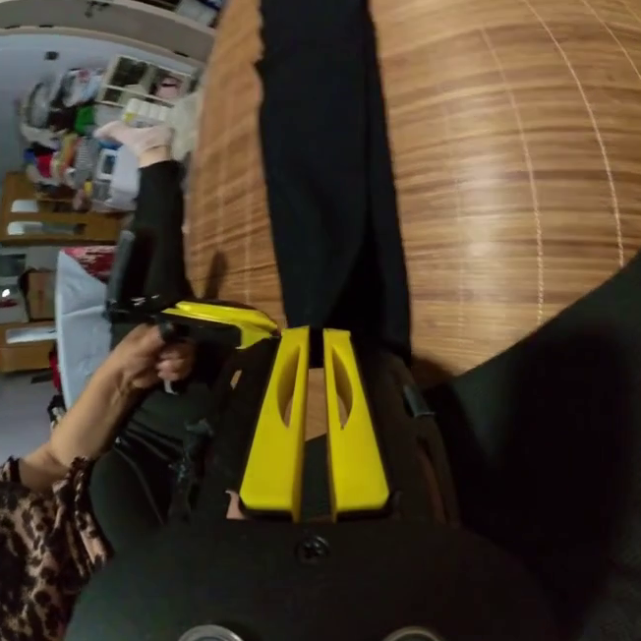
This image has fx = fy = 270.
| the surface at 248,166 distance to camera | 13.8 inches |
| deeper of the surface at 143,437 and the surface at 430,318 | The surface at 143,437 |
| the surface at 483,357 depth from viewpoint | 7.4 inches |
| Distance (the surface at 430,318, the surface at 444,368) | 1.7 inches |
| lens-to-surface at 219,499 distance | 2.1 inches |
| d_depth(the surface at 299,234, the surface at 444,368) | 2.8 inches |
